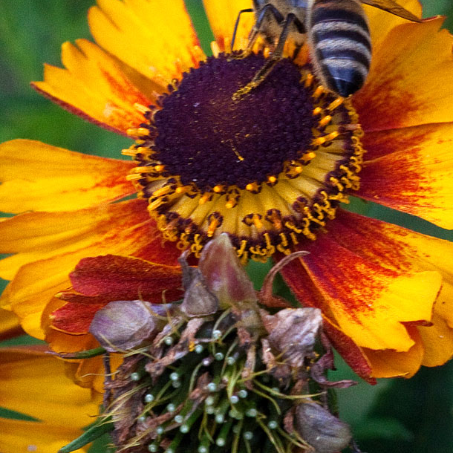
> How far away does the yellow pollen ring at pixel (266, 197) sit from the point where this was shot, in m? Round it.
0.12 meters.
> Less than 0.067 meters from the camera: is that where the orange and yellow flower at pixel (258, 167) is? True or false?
False.
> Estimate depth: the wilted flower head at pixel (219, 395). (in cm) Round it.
11 centimeters.
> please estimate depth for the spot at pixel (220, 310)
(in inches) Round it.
4 inches.
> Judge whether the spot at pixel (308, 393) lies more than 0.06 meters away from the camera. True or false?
True.
